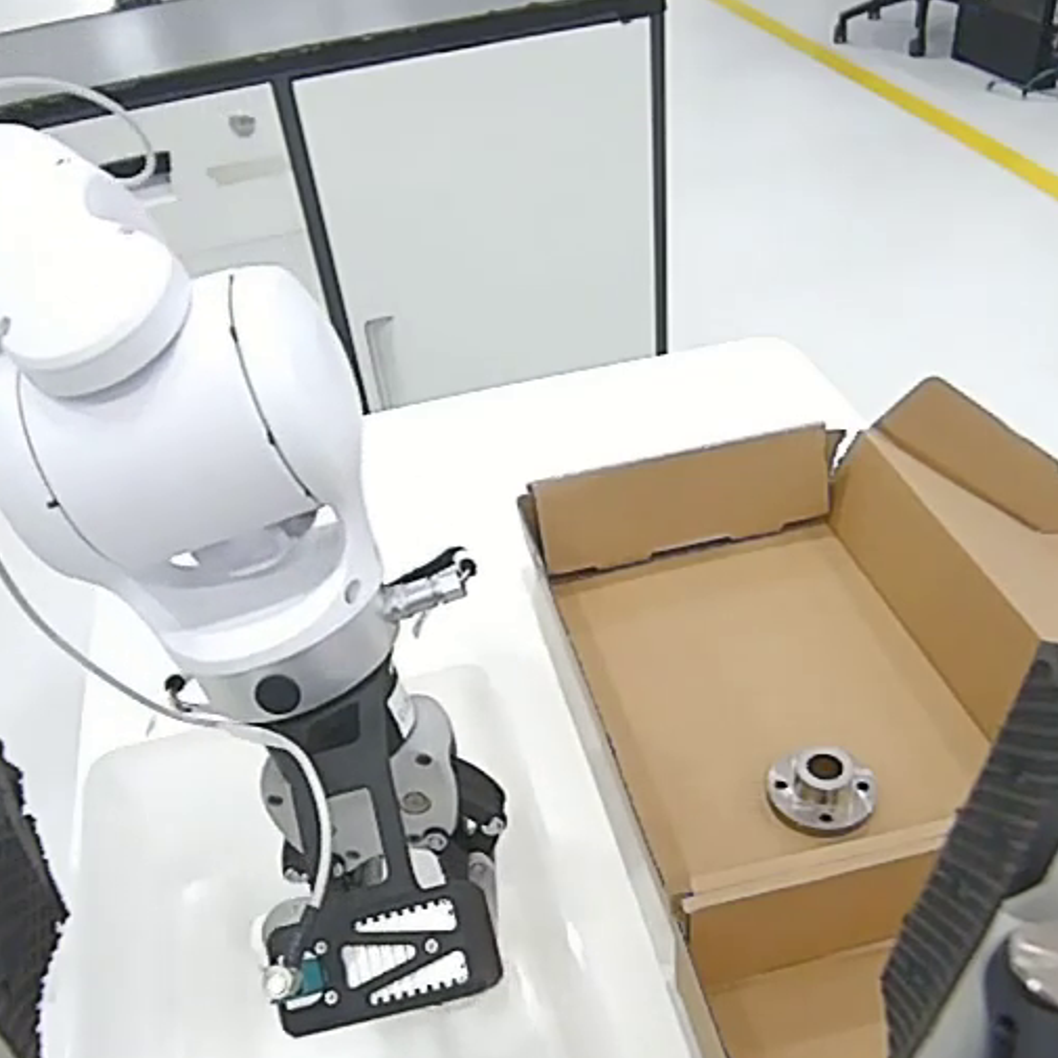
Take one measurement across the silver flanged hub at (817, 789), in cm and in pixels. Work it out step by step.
Actual size ~ 5.7 cm
Edges: (767, 789), (874, 789)
Size in pixels = 874 - 767 = 107 px
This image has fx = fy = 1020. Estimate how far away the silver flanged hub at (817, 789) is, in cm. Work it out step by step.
Distance from the camera = focal length * actual size / size in pixels = 1020 * 5.7 / 107 = 54.3 cm
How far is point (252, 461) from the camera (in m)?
0.289
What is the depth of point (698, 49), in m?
3.683
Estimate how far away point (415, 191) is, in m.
1.017
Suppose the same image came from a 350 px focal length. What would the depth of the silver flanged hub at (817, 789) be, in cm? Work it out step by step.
Distance from the camera = focal length * actual size / size in pixels = 350 * 5.7 / 107 = 18.6 cm
